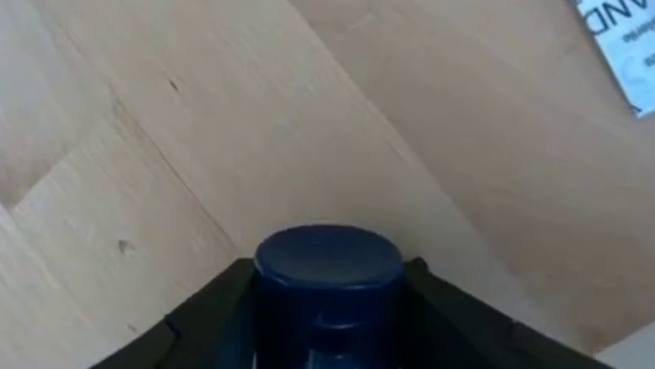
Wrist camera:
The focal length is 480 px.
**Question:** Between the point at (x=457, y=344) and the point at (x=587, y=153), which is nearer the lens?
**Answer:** Of the point at (x=587, y=153) and the point at (x=457, y=344), the shallower in depth is the point at (x=457, y=344).

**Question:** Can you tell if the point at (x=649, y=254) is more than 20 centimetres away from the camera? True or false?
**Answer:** False.

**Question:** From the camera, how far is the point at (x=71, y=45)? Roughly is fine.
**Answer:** The point at (x=71, y=45) lies at roughly 12 centimetres from the camera.

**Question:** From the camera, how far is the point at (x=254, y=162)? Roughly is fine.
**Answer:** The point at (x=254, y=162) is at a depth of 11 centimetres.

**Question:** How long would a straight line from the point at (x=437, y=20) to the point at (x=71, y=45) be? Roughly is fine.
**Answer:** The vector from the point at (x=437, y=20) to the point at (x=71, y=45) has a length of 9 centimetres.

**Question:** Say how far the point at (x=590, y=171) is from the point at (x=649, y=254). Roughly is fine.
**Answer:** The Euclidean distance from the point at (x=590, y=171) to the point at (x=649, y=254) measures 2 centimetres.

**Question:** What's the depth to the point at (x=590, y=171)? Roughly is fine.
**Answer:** By my estimate, the point at (x=590, y=171) is 10 centimetres from the camera.

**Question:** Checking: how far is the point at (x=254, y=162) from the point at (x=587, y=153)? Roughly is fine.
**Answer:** A string stretched from the point at (x=254, y=162) to the point at (x=587, y=153) would measure 7 centimetres.

